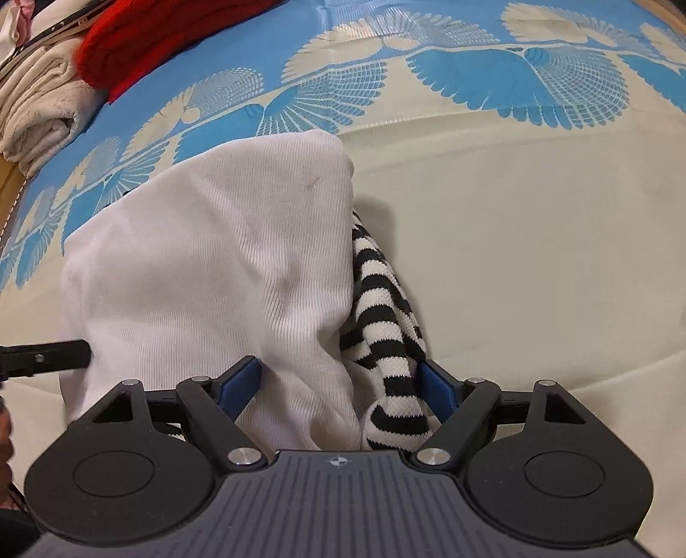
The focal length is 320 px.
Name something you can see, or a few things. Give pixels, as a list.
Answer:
- white fabric (223, 258)
- striped sleeve (386, 322)
- folded cream cloth (39, 116)

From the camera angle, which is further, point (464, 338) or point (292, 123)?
point (292, 123)

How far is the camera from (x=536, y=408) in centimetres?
7.1

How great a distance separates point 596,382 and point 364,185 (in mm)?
208

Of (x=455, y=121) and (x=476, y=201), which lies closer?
(x=476, y=201)

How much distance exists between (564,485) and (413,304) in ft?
0.48

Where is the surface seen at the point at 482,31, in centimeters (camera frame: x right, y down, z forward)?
(17.7, -32.3, 27.3)

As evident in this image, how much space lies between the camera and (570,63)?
22.1 cm

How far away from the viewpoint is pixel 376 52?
0.997 ft

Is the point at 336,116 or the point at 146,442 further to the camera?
the point at 336,116

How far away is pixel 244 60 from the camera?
403mm

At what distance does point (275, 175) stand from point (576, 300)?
189mm

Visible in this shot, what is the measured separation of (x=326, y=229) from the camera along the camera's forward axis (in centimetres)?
15.4

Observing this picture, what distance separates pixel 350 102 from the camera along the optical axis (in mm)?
276

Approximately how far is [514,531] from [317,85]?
386mm

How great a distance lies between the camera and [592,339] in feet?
0.48

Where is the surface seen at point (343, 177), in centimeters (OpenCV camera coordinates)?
(0.1, -5.8, 15.7)

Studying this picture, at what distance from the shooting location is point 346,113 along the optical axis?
0.27 metres
